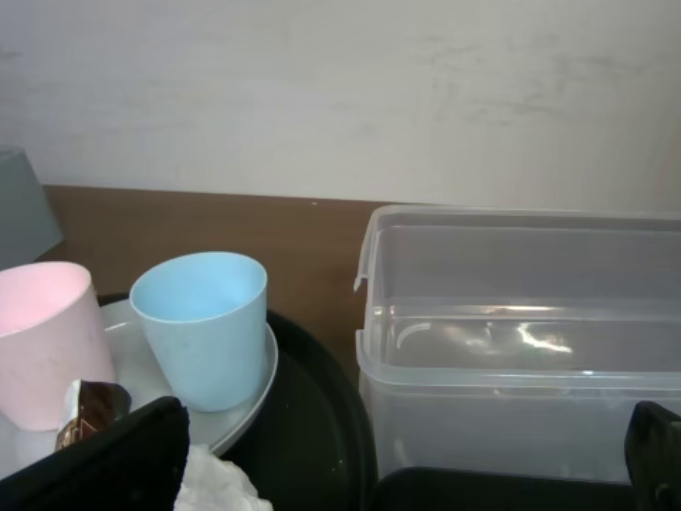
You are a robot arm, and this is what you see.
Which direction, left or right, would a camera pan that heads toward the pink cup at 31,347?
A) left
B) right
A
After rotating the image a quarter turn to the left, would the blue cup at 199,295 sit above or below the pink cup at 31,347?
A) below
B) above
B
